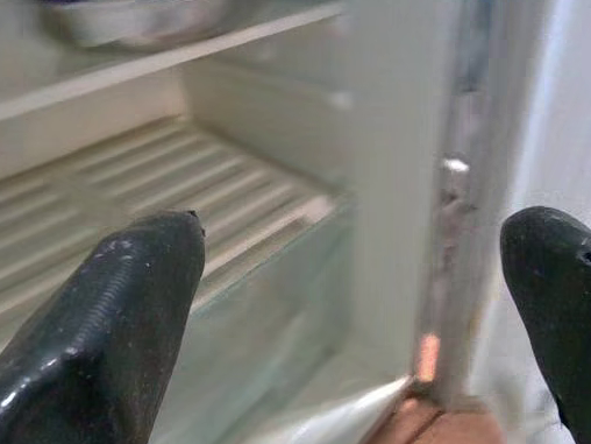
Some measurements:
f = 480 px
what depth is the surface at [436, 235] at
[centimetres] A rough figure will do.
roughly 43 cm
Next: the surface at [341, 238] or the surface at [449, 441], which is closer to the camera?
the surface at [341, 238]
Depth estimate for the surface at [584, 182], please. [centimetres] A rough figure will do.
roughly 28 cm
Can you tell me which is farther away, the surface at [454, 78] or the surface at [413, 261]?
the surface at [413, 261]
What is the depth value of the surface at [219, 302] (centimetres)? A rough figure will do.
roughly 37 cm
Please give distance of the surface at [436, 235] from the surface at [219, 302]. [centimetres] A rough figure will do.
roughly 20 cm
